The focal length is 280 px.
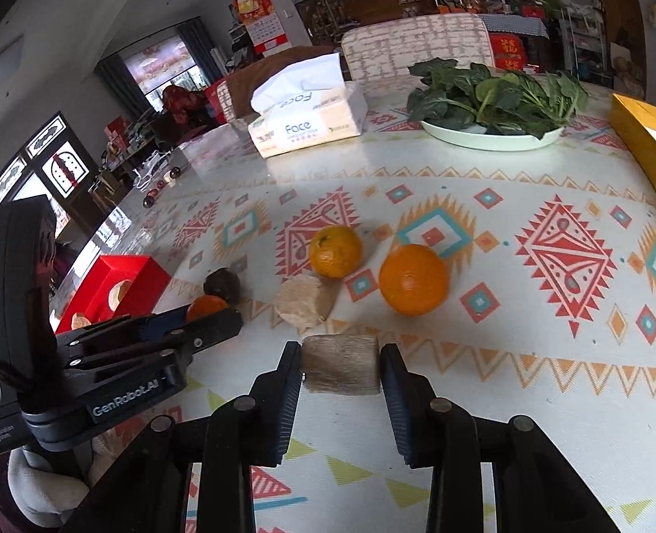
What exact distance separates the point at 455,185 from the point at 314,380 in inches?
6.85

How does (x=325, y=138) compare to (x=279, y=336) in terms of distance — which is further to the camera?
(x=325, y=138)

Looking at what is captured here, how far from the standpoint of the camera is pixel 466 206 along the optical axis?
0.18m

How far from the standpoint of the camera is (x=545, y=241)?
137mm

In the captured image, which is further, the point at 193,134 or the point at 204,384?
the point at 193,134

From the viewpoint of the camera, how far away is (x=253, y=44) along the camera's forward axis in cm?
202.9

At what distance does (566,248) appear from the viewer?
0.418 ft

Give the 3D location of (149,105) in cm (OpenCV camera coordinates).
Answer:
(-354.3, -320.7, 408.4)

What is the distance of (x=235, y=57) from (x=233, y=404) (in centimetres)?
318.9

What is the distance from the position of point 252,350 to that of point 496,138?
248 millimetres

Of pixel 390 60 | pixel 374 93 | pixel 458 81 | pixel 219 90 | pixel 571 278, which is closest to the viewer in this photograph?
pixel 571 278

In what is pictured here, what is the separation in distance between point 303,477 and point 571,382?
0.14 metres

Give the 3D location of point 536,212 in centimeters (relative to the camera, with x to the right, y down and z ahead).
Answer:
(14.2, -3.9, 15.2)

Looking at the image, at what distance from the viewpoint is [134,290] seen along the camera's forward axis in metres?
0.23

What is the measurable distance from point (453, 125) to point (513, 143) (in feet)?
0.19

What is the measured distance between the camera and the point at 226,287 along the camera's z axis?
0.20m

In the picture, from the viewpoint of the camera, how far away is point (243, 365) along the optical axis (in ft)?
0.54

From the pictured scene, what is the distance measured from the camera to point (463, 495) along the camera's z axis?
0.134ft

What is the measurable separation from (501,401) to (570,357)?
4.3cm

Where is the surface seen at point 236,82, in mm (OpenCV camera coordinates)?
(-322, -639, 794)

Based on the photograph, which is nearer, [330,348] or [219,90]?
[330,348]

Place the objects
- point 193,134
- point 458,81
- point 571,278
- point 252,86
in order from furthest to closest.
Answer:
point 193,134
point 252,86
point 458,81
point 571,278

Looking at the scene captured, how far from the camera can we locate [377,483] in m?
0.10
